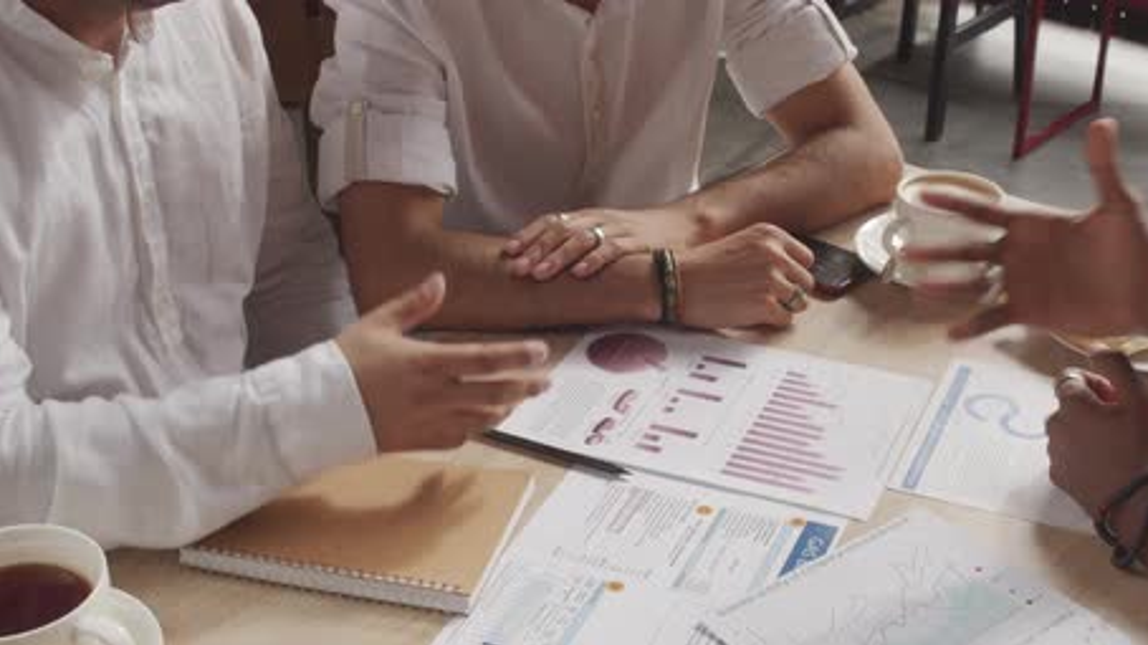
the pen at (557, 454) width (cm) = 0.9
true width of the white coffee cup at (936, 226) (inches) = 3.9
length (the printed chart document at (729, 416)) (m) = 0.267
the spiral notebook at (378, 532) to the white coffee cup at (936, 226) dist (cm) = 51.6
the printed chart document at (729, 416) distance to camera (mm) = 1409
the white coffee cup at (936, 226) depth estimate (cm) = 153.6
